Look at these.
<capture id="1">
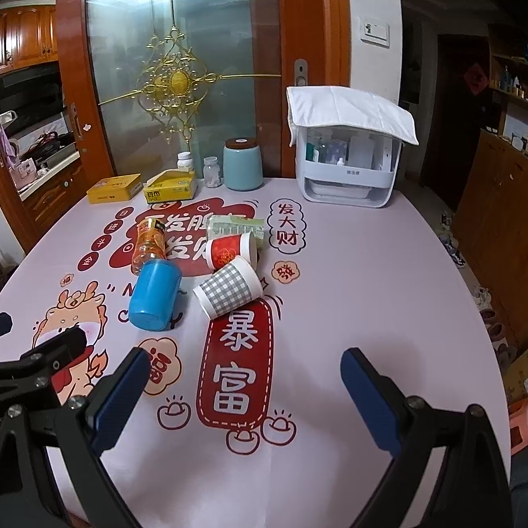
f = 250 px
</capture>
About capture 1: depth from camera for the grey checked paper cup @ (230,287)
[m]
around 0.340 meters
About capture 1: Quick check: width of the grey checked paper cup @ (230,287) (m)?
around 0.060 meters
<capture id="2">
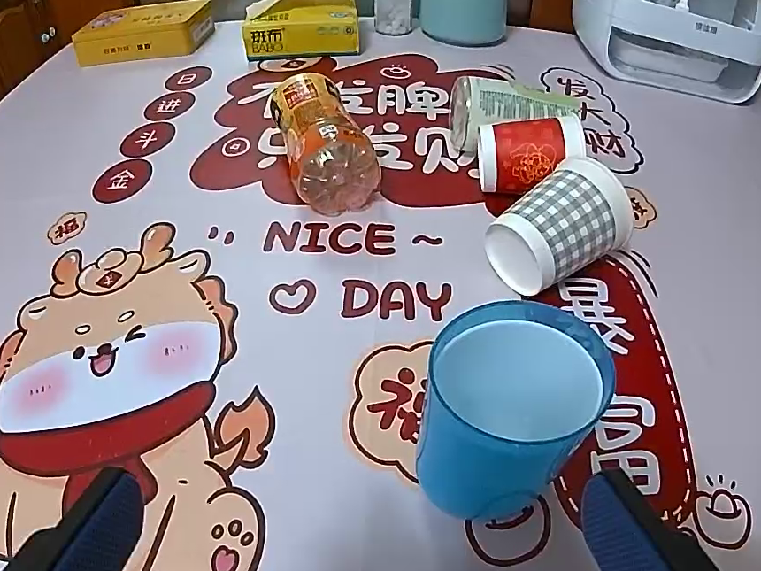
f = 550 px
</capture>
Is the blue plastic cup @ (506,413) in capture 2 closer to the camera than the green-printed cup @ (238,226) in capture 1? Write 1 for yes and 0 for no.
1
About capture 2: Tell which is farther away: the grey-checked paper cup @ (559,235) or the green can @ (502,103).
the green can
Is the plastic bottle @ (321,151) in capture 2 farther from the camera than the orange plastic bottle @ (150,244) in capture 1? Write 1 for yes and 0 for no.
0
